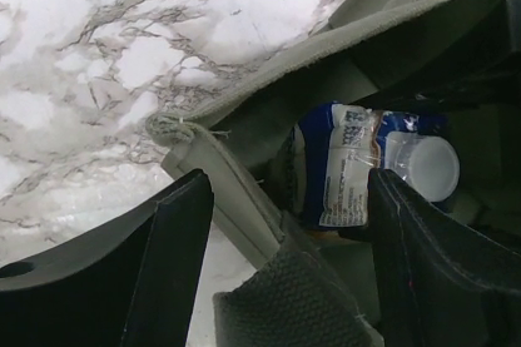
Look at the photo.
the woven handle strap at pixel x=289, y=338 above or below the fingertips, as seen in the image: below
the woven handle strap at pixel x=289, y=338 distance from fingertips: 4.6 centimetres
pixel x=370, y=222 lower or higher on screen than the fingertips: lower
